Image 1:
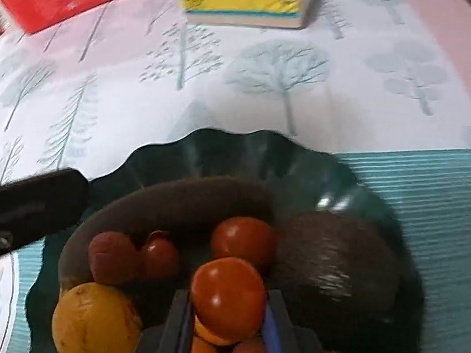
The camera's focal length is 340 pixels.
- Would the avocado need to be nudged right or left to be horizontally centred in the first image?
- left
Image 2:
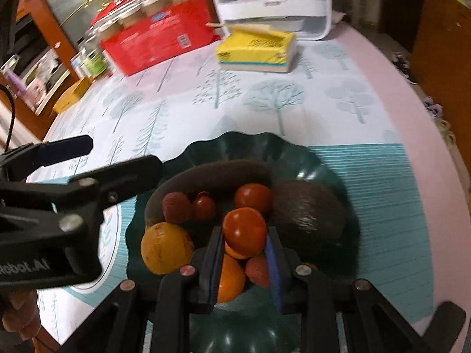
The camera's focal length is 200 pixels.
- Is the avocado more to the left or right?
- right
